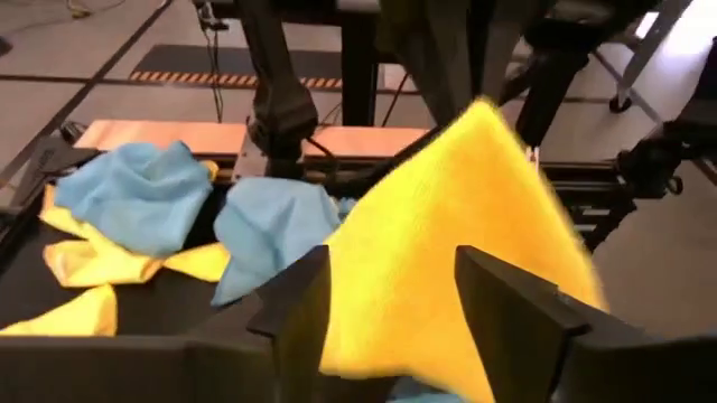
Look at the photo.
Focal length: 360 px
[request] Give me the depth of point x=664, y=223. I need it in meters. Round it.
[reply] 1.7 m
[request] Tell me the distance from the viewpoint to point x=389, y=133. I need it in meters. Round it.
[reply] 0.7 m
[request] Which is the closer of the two, point x=424, y=59 or point x=579, y=136?
[reply] Point x=424, y=59
[request] How far is point x=335, y=87 from where the picture was taken? I need it in meters. Round it.
[reply] 2.4 m
